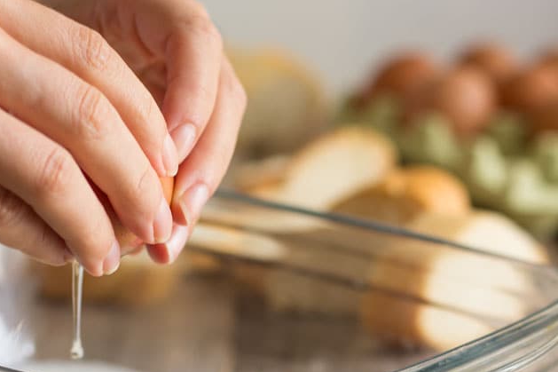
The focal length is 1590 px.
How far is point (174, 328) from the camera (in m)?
0.761
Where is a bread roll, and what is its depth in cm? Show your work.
Pixel: (449, 282)
Opposite edges: (362, 318), (540, 245)
Apparent span = sqrt((540 - 362)^2 + (318 - 245)^2) = 192 px
Physical span: about 8.0 cm
Distance from the camera = focal length * physical span / apparent span = 1590 * 8.0 / 192 = 66.2 cm
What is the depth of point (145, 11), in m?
0.526
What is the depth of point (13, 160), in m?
0.436
